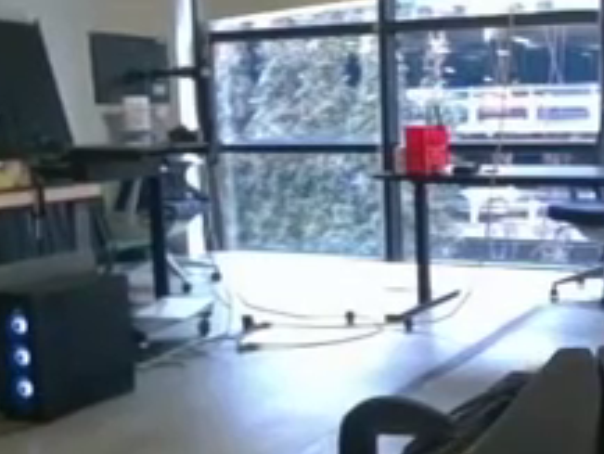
- Tell me how far into the scene the point at x=435, y=40 sits, measured from the camera. Tell me briefly.
- Roughly 16.7 feet.
- Camera distance of the point at x=585, y=87? Tell me briefly.
- Approximately 15.3 feet.
- distance from camera to the point at x=491, y=246? Tell me briefly.
- The depth is 16.5 feet.
- Distance from the point at x=491, y=246 to the point at x=521, y=121? Tell me briefly.
- I get 2.4 feet.
- Let me know whether the point at x=93, y=171 is farther from the camera than 20 feet.
- no
- Ranking the point at x=521, y=121 and the point at x=18, y=293 by distance from the camera, which comes out farther? Tell me briefly.
- The point at x=521, y=121 is more distant.
